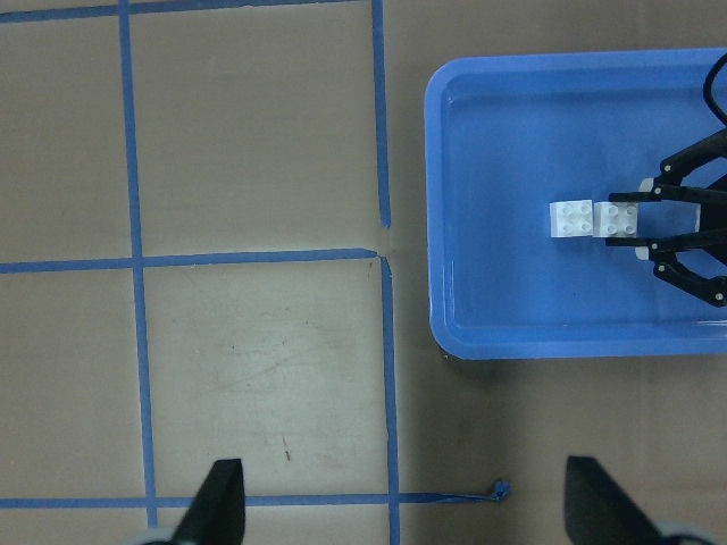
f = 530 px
Q1. What lateral offset do the fingertips have to make up to be aligned with the block at (x=571, y=216), in inches? Answer in a sentence.
A1. For the fingers to line up with the block at (x=571, y=216), the hand should shift 6.7 inches to the right.

Q2. to point at the tray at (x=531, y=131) how must the gripper move in left right and up down
(Unit: inches) Answer in a sentence.
A2. For a straight-on approach to the tray, shift the end effector 5.5 inches to the right and 6.1 inches up.

Q3. how far away is the block at (x=571, y=216) from the camera in this shot
(Unit: inches) Answer in a sentence.
A3. From the look of it, the block at (x=571, y=216) is 18.5 inches from the camera.

